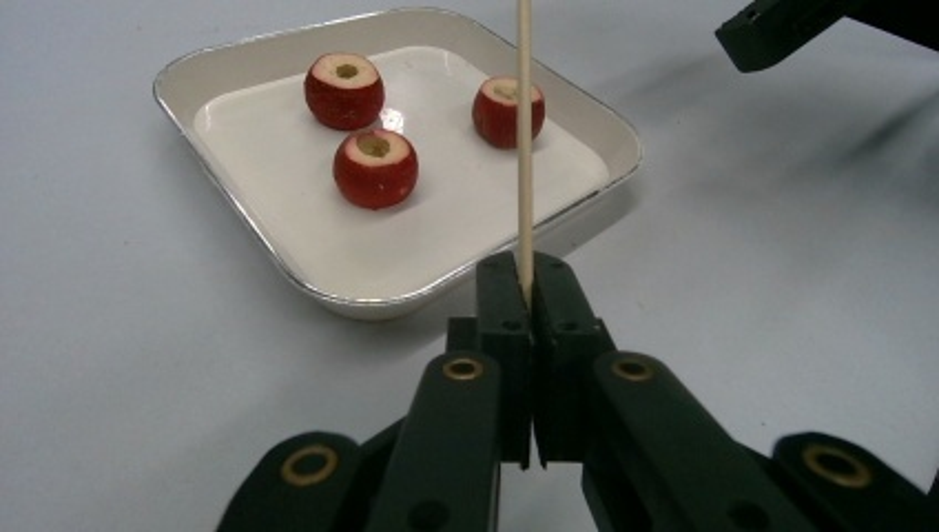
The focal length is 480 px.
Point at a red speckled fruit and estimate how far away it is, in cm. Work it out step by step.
Position in the image: (344, 87)
Edges: (304, 91), (384, 91)
Apparent size = 384 - 304 = 80 px
Real size ≈ 3.1 cm
Depth = focal length × real size / apparent size = 480 × 3.1 / 80 = 18.6 cm
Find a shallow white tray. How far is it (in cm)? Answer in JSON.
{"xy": [373, 260], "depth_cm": 15.7}
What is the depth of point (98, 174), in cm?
16.9
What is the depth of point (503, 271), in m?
0.095
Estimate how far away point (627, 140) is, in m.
0.198
